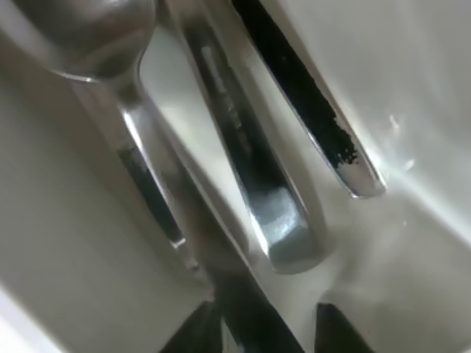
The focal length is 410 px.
Q: how far left-right is the spoon at pixel [89, 41] relative to the hand
(Unit: centimetres)
A: 5 centimeters left
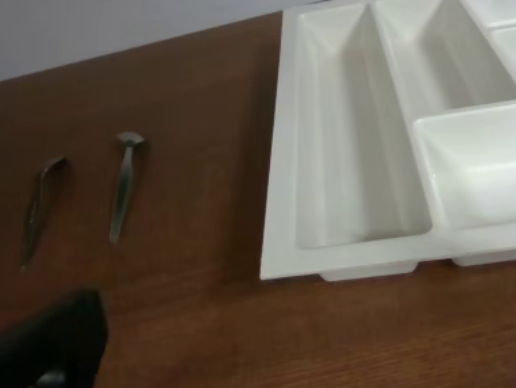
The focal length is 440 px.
Q: how far left-right is the metal spoon at pixel [130, 138] relative to the hand
(Unit: centimetres)
A: 18 centimeters left
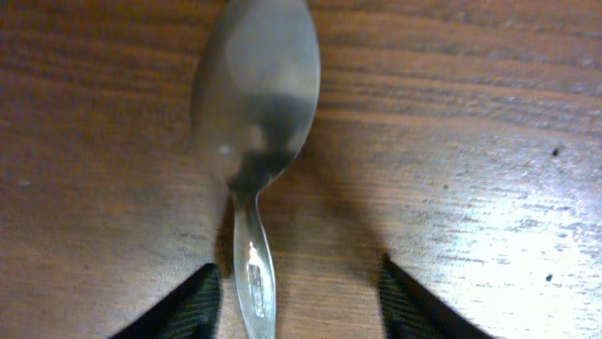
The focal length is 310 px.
Q: how far left-right is the metal spoon relative to the hand
(Unit: centimetres)
A: 1 centimeter left
